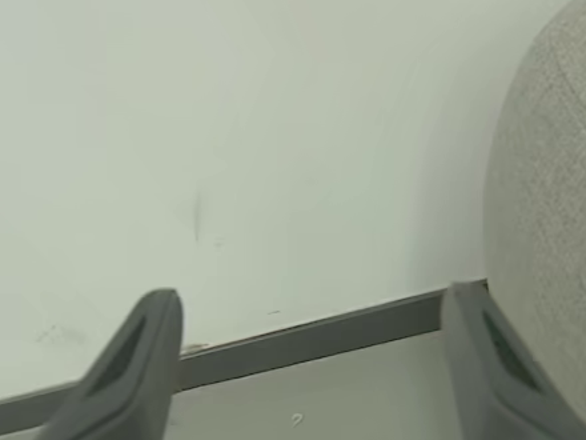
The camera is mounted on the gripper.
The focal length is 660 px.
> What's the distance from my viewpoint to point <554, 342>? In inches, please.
9.0 inches from the camera.
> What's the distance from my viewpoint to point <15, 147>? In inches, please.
18.3 inches from the camera.
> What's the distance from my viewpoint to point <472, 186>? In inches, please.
19.5 inches from the camera.
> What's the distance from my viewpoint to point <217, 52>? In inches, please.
16.7 inches from the camera.
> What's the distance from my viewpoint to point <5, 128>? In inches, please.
17.9 inches from the camera.
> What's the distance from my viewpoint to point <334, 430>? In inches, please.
21.5 inches from the camera.
